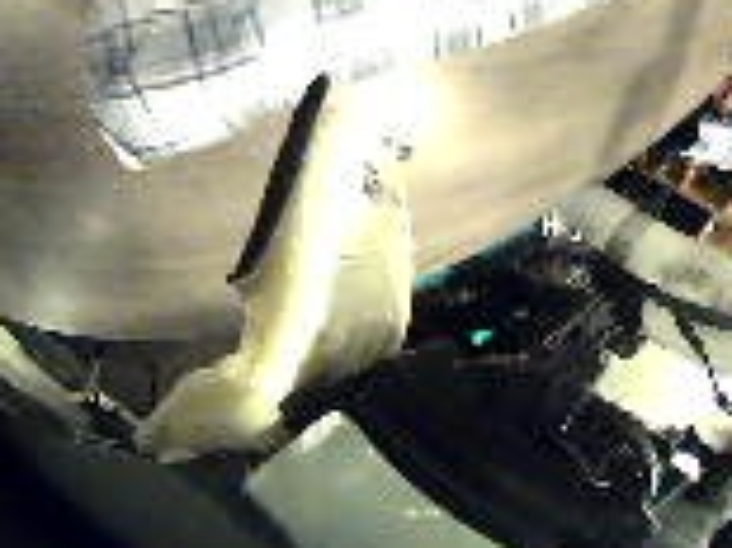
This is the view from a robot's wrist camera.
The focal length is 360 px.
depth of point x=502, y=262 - 64.9 centimetres
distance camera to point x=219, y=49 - 14.2 centimetres
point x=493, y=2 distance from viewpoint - 15.8 centimetres
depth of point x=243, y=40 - 14.2 centimetres
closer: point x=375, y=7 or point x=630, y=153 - Point x=375, y=7
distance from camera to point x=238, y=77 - 15.7 centimetres
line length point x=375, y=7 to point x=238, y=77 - 7.6 centimetres
